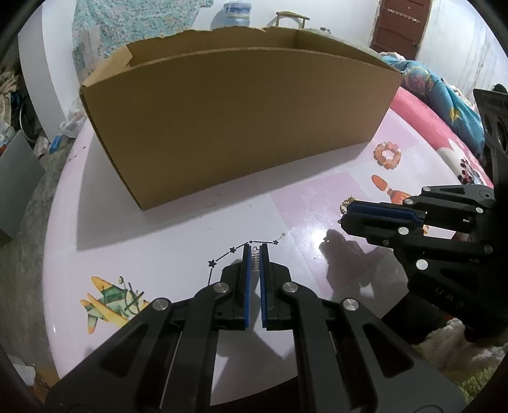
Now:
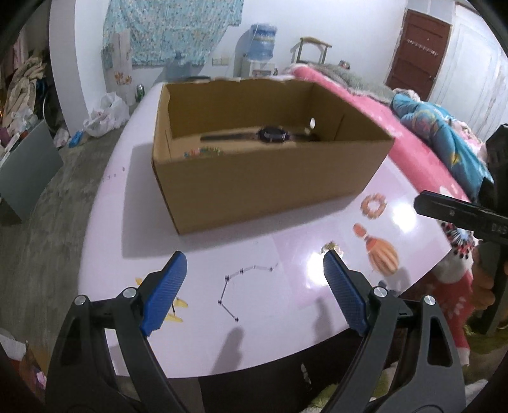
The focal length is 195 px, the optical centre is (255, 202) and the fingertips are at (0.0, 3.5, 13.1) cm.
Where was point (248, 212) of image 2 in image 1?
[233, 163]
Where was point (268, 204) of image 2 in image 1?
[260, 149]
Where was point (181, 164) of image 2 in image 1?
[119, 79]
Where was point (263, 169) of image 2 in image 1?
[245, 84]
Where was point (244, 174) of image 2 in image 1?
[217, 91]
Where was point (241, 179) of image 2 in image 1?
[214, 102]
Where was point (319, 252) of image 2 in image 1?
[338, 212]
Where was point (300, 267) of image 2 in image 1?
[316, 234]
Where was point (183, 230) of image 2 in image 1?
[146, 203]
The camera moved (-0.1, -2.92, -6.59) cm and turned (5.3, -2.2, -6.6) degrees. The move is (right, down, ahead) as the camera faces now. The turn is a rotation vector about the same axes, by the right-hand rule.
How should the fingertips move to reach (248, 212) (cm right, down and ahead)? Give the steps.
In image 1: (233, 163)
Lens distortion: small
Without the rotation = (233, 163) rotated by (-5.3, 2.2, 6.6) degrees = (244, 180)
Shift in y = 180 - 212 = -32 px
Pixels from centre = 180 - 202 = -22 px
Depth = (focal length · move down - pixels from centre · move ahead) / shift = (195 · (-2.92) - (-22) · (-6.59)) / (-32) = (-569.4 - 144.98) / (-32) = -714.38 / (-32) = 22.3 cm
Right of the camera = (x - centre x) · depth / focal length = (248 - 255) · 22.3 / 195 = -0.8 cm
Down from the camera = (y - centre y) · depth / focal length = (212 - 202) · 22.3 / 195 = 1.1 cm
From the fingertips = (right, down, depth) - fingertips = (-0.8, 1.1, 22.3) - (0.0, 3.5, 13.1) = (-0.8, -2.4, 9.2) cm
Is that point where the fingertips would close? no
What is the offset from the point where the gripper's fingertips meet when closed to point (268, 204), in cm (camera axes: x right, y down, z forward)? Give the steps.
In image 1: (260, 149)
Lens distortion: small
Without the rotation = (260, 149) rotated by (-5.3, 2.2, 6.6) degrees = (272, 169)
Shift in y = 169 - 204 = -35 px
Pixels from centre = 169 - 202 = -33 px
Depth = (focal length · move down - pixels from centre · move ahead) / shift = (195 · (-2.92) - (-33) · (-6.59)) / (-35) = (-569.4 - 217.47) / (-35) = -786.87 / (-35) = 22.5 cm
Right of the camera = (x - centre x) · depth / focal length = (268 - 255) · 22.5 / 195 = 1.5 cm
Down from the camera = (y - centre y) · depth / focal length = (204 - 202) · 22.5 / 195 = 0.2 cm
From the fingertips = (right, down, depth) - fingertips = (1.5, 0.2, 22.5) - (0.0, 3.5, 13.1) = (1.5, -3.3, 9.4) cm
Is that point where the fingertips would close? no
